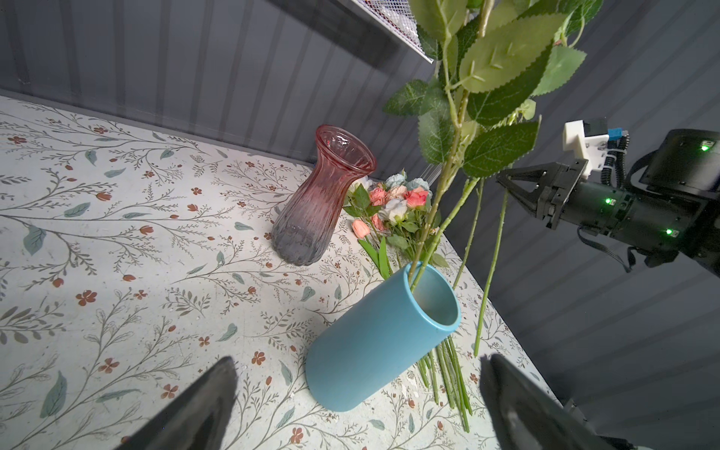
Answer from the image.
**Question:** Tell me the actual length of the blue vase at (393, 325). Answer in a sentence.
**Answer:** The true length of the blue vase at (393, 325), not its pixel size, is 0.218 meters.

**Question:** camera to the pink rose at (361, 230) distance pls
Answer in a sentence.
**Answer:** The pink rose at (361, 230) appears at a camera distance of 0.586 meters.

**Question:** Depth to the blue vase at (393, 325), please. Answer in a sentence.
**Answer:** The scene depth at the blue vase at (393, 325) is 0.237 meters.

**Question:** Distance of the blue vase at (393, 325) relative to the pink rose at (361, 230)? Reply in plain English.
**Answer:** Straight-line distance, the pink rose at (361, 230) to the blue vase at (393, 325): 0.359 meters.

